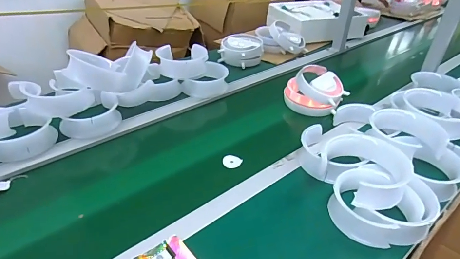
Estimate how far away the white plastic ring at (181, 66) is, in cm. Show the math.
Edges: (155, 53), (207, 53)
Actual size ≈ 16.1 cm
Size in pixels = 207 − 155 = 52 px
Focal length ≈ 320 px
Depth = focal length × actual size ÷ size in pixels = 320 × 16.1 ÷ 52 = 99.1 cm
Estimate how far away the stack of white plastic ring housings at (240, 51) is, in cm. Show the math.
Edges: (217, 51), (264, 51)
Actual size ≈ 16.3 cm
Size in pixels = 264 − 217 = 47 px
Depth = focal length × actual size ÷ size in pixels = 320 × 16.3 ÷ 47 = 111.0 cm
